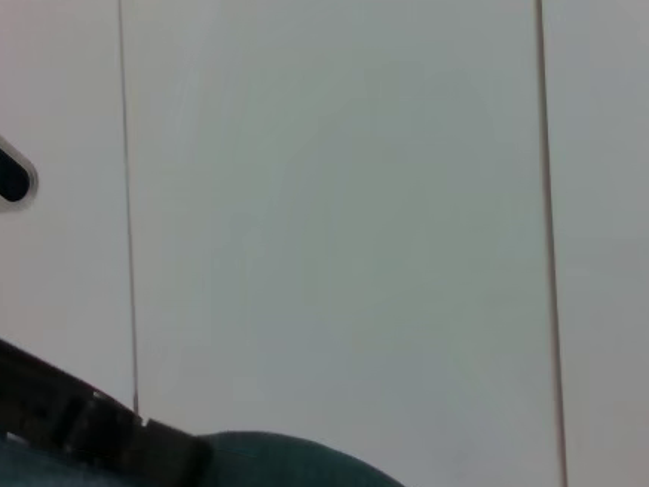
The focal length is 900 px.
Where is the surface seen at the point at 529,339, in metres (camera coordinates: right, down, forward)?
(0.107, 0.050, 0.466)

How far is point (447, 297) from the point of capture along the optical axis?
0.50 m

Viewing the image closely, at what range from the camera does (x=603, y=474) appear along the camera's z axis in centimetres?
44.1

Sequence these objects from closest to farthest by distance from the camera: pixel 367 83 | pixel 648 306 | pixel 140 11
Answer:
1. pixel 648 306
2. pixel 367 83
3. pixel 140 11

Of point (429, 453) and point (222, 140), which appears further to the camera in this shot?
point (222, 140)

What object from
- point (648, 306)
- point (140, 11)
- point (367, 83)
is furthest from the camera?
point (140, 11)

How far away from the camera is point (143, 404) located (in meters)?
0.66

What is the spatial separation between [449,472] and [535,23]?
0.25 m

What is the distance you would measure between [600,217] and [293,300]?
206 millimetres

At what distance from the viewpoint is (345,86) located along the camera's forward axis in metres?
0.54

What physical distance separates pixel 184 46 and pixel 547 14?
10.88 inches

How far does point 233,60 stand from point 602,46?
0.26 meters

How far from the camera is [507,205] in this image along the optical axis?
47.6 cm

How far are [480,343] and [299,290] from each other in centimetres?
13.1

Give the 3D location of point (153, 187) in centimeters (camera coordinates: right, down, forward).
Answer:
(-12.4, -4.1, 66.0)

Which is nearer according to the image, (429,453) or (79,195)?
(429,453)

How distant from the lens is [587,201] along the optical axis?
44.8 cm

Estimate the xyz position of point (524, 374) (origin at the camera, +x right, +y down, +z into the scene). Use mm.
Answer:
(105, 69, 467)

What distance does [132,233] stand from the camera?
676 mm

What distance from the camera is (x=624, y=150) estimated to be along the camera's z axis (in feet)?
1.43

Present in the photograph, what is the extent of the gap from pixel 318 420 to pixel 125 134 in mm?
274

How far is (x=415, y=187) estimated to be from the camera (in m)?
0.51
